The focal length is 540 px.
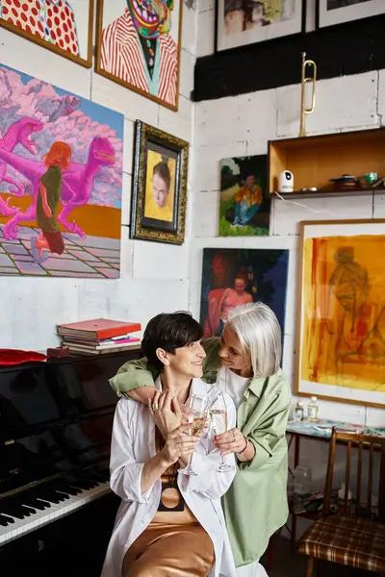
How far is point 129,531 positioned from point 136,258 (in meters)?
1.93

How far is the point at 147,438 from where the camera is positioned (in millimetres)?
2074

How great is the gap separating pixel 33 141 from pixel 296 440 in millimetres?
2358

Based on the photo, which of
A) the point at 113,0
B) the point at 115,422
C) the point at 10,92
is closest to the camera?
the point at 115,422

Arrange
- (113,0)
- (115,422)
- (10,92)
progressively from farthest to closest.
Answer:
1. (113,0)
2. (10,92)
3. (115,422)

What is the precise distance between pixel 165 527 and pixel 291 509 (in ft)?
5.14

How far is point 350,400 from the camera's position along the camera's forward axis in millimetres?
3383

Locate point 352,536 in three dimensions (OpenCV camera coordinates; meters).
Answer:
(0.80, 1.23, 2.67)

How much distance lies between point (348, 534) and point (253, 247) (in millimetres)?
1912

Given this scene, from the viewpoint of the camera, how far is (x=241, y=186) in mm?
3836

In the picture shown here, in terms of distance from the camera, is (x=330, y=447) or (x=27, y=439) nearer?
(x=27, y=439)

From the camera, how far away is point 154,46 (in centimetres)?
362

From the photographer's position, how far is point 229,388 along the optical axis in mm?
2330

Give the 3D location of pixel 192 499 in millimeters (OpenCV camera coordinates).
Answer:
(2, 800, 2035)

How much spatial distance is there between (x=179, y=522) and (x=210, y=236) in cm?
236

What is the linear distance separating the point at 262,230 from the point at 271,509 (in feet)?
6.64

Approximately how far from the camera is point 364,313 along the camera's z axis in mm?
3334

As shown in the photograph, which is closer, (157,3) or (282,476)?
(282,476)

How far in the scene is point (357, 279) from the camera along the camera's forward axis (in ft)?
11.0

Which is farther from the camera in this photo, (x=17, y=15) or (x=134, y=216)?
(x=134, y=216)

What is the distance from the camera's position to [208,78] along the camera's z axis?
4.04 metres

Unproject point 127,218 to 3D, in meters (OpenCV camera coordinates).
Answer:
(-0.42, -0.45, 3.47)

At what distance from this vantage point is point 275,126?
12.2 ft
